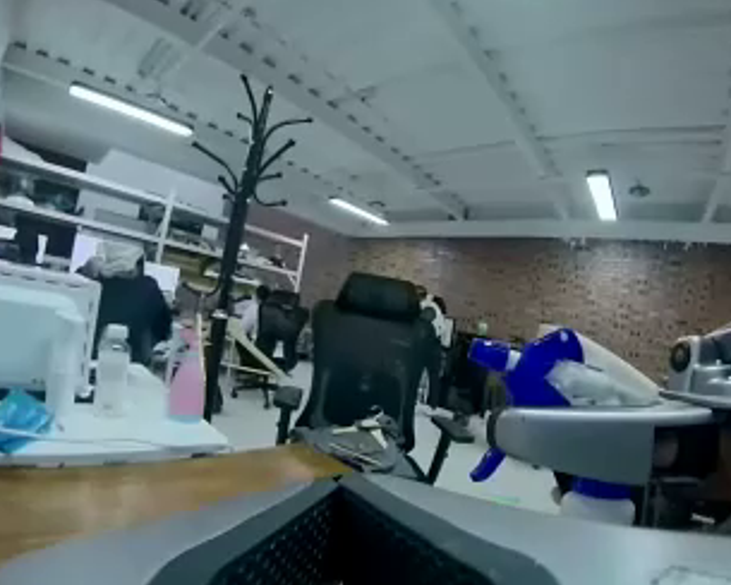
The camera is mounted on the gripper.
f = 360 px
Query: Locate a bottle with one point.
Result: x=581, y=380
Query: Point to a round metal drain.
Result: There isn't a round metal drain in this view.
